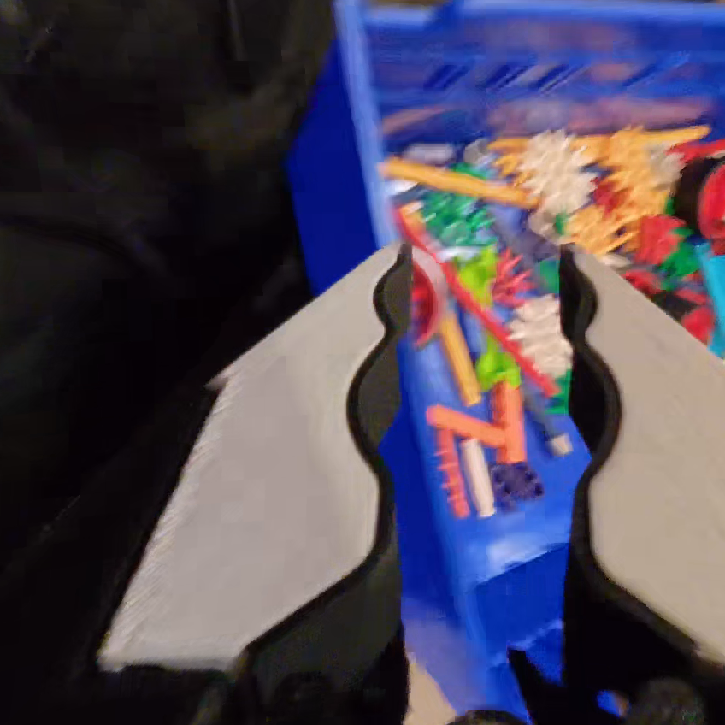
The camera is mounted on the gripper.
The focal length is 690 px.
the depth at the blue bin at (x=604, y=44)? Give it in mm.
220 millimeters
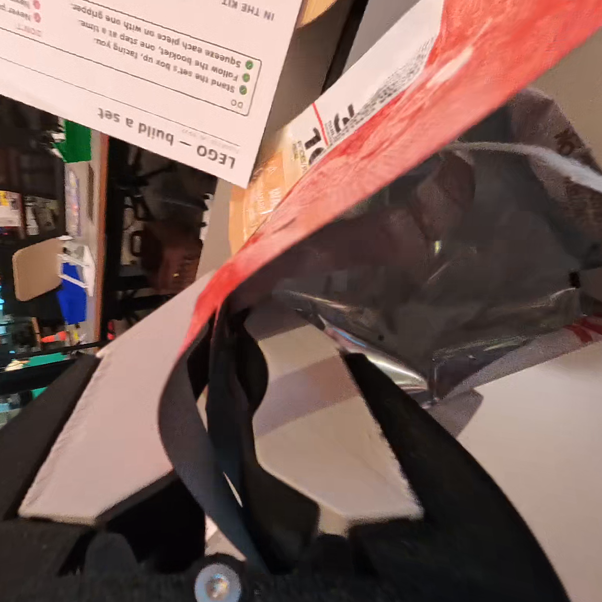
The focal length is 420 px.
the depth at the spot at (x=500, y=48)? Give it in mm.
81 millimeters
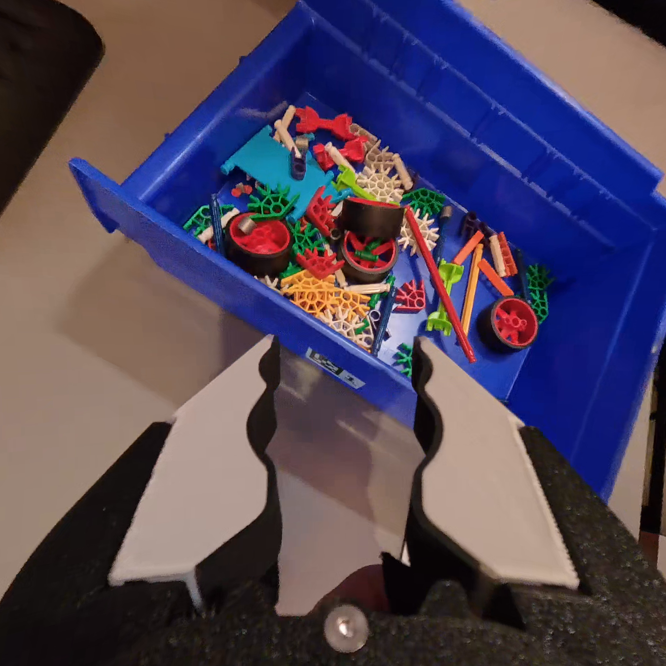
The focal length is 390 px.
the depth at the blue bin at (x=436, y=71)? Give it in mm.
274 millimeters
